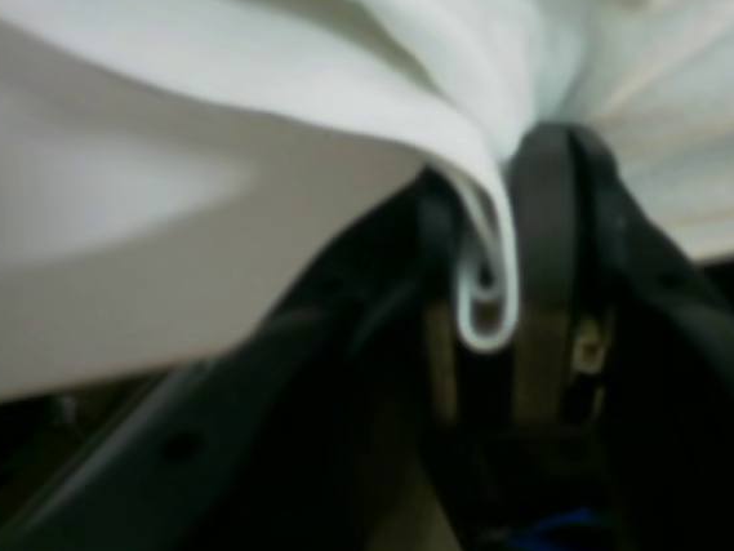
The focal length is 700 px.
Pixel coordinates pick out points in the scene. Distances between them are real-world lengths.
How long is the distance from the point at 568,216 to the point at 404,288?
2.4 centimetres

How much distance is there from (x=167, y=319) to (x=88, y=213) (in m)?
0.030

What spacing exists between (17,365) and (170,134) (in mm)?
83

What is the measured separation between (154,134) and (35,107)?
2.5cm

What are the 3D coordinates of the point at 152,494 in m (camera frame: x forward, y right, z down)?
(0.064, -0.017, 0.018)

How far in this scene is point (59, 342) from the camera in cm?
19.1

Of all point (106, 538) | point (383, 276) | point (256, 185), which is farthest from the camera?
point (256, 185)

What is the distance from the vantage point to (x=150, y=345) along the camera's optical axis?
184 mm

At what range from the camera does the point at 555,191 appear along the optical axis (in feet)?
0.308

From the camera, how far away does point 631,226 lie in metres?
0.089

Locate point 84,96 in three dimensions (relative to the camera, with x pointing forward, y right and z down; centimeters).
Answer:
(15.1, -5.5, -3.6)

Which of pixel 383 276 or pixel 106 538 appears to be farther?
pixel 383 276

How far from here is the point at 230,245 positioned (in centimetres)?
16.2

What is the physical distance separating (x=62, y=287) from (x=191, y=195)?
0.044m

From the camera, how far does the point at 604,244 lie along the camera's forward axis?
0.288ft

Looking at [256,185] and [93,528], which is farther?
[256,185]

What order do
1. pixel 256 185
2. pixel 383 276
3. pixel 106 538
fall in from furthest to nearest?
1. pixel 256 185
2. pixel 383 276
3. pixel 106 538

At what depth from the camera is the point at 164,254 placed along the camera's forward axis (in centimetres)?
16.8

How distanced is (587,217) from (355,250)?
3.2cm

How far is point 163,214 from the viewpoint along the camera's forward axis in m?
0.164

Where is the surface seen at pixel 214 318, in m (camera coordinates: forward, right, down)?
(0.174, -0.034, 0.009)

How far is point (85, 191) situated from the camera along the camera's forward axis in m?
0.166
